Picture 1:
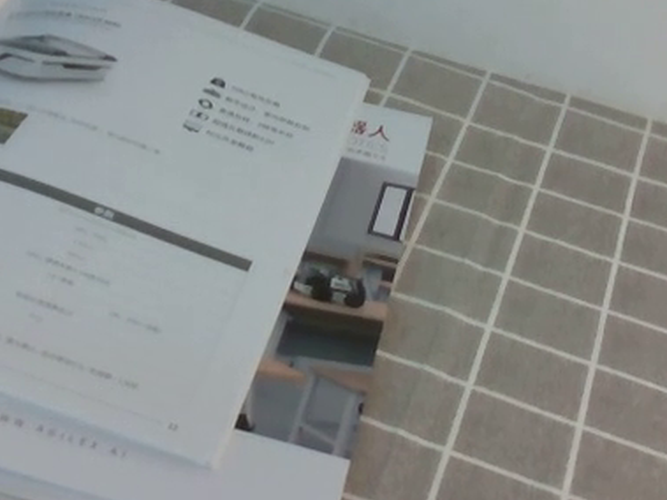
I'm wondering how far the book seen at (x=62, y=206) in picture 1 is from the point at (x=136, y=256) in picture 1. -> 4.2 cm.
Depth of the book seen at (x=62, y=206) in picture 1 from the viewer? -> 46.7 cm.
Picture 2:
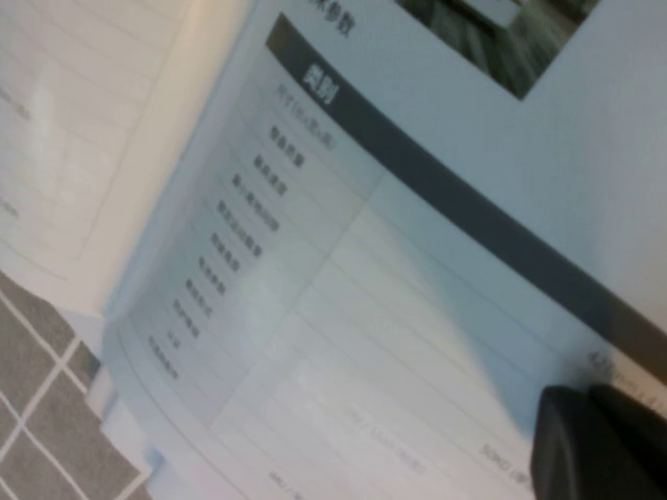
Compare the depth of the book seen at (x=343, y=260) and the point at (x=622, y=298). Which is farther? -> The book seen at (x=343, y=260).
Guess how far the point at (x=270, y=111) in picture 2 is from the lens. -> 14.3 cm.
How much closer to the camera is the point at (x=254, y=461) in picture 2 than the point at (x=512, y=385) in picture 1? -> 29.7 cm.
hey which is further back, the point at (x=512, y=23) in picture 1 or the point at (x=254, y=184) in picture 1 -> The point at (x=512, y=23) in picture 1.
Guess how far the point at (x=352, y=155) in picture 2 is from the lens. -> 13.4 cm.
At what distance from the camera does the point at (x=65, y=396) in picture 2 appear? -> 22.9 cm.
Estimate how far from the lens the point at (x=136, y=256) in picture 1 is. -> 45.5 cm.
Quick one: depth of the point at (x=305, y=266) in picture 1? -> 48.0 cm.
